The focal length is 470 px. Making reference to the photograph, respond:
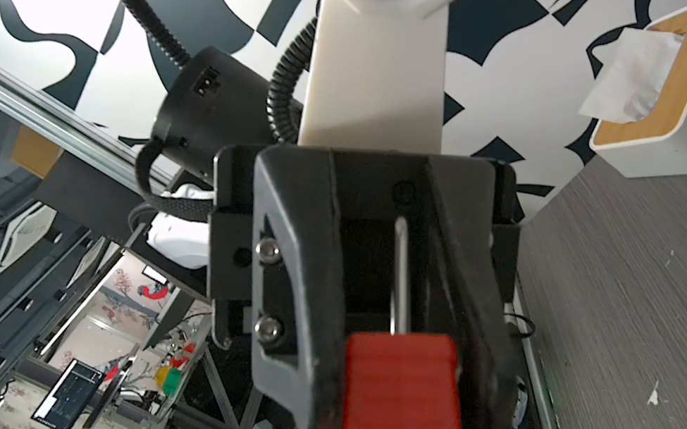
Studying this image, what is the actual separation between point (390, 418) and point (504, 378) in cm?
2.3

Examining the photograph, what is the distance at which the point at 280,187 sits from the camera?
116 mm

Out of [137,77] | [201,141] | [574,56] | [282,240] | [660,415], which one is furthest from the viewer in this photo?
[137,77]

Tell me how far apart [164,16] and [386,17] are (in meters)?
0.616

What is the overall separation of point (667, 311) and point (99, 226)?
87.7 centimetres

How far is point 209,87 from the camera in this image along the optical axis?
22.3 cm

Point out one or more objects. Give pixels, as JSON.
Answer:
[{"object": "steel shackle", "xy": [399, 273]}]

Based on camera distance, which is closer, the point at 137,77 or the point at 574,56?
the point at 574,56

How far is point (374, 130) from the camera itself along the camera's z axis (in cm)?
14.6

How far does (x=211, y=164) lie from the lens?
22.3cm

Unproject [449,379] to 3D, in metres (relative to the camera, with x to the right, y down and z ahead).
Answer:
(0.017, 0.024, 0.075)

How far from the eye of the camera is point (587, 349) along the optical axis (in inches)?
18.19

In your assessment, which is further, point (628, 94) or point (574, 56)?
point (574, 56)

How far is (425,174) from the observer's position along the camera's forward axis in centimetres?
13.6

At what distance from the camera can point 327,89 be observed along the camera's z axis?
14.3 cm

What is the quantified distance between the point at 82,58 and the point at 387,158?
0.716 metres

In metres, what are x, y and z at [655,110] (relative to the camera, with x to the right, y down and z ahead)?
(0.325, -0.101, 0.452)

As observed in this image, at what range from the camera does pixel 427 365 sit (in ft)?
0.252
